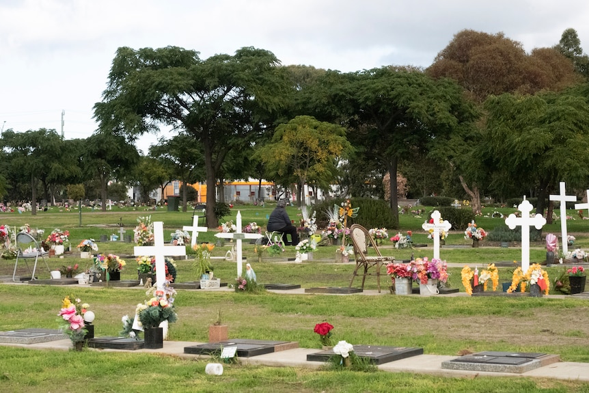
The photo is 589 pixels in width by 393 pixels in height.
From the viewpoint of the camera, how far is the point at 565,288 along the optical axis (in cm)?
1747

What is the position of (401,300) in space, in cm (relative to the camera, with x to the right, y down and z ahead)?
(190, 185, 1714)

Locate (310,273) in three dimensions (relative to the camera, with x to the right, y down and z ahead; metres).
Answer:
(0.41, 1.93, 24.33)

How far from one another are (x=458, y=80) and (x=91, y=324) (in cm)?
5991

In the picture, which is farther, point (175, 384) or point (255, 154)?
point (255, 154)

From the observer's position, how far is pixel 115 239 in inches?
1566

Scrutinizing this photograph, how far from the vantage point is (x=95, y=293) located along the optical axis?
19.5m

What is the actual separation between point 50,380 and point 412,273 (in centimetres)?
926

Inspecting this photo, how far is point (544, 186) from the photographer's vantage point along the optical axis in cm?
4056

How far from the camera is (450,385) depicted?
884 cm

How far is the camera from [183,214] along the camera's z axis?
76.9 meters

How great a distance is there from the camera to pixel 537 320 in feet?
47.6

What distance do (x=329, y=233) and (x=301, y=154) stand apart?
47.3ft

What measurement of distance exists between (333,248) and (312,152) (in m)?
16.3

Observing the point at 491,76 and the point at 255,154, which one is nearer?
the point at 255,154

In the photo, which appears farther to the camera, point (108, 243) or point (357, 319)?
point (108, 243)

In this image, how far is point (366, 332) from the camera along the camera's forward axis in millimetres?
13414

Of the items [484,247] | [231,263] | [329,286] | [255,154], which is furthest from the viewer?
[255,154]

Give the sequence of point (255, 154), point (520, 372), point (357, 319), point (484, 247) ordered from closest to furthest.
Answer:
point (520, 372)
point (357, 319)
point (484, 247)
point (255, 154)

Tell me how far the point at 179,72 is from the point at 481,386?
4240cm

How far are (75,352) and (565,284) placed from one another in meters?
9.65

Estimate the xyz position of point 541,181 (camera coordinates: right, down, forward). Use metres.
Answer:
(10.36, -0.63, 40.41)

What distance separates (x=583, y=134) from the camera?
39.2 metres
